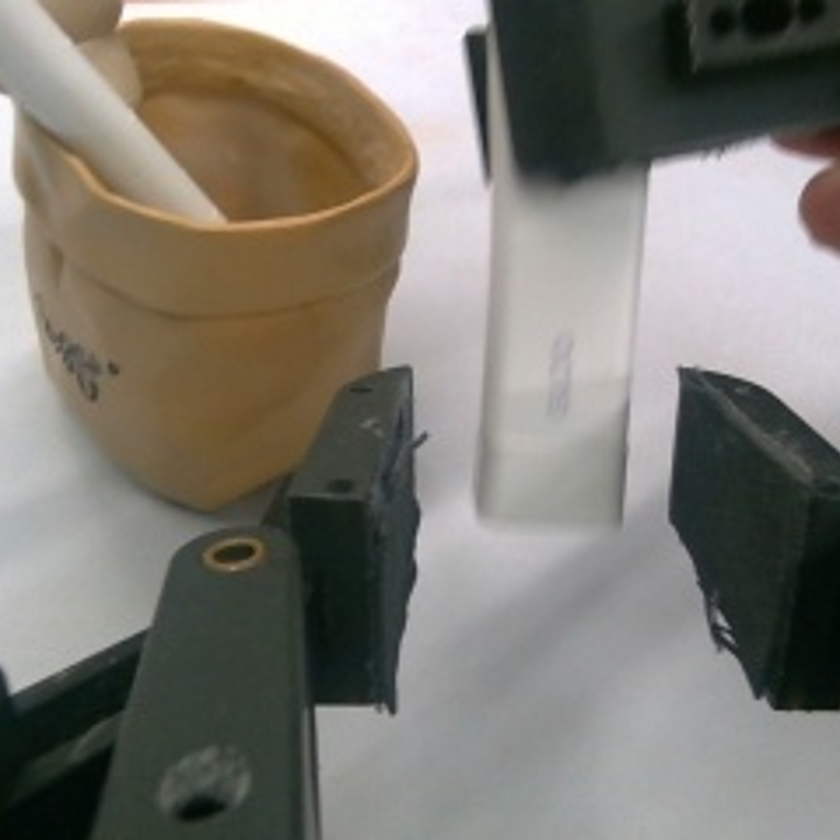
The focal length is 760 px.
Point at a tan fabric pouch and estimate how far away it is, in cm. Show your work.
Location: (208, 323)
Edges: (25, 230), (386, 302)
Size in pixels = √((386 - 25)² + (302 - 230)²) = 368 px
True size ≈ 7.0 cm
Depth = focal length · true size / size in pixels = 760 · 7.0 / 368 = 14.5 cm
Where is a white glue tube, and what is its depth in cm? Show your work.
Location: (78, 120)
Edges: (51, 131), (103, 85)
Size in pixels = √((103 - 51)² + (131 - 85)²) = 69 px
True size ≈ 1.1 cm
Depth = focal length · true size / size in pixels = 760 · 1.1 / 69 = 12.1 cm
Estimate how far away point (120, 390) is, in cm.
14.6
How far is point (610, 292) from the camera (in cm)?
11.1
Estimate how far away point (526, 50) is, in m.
0.09
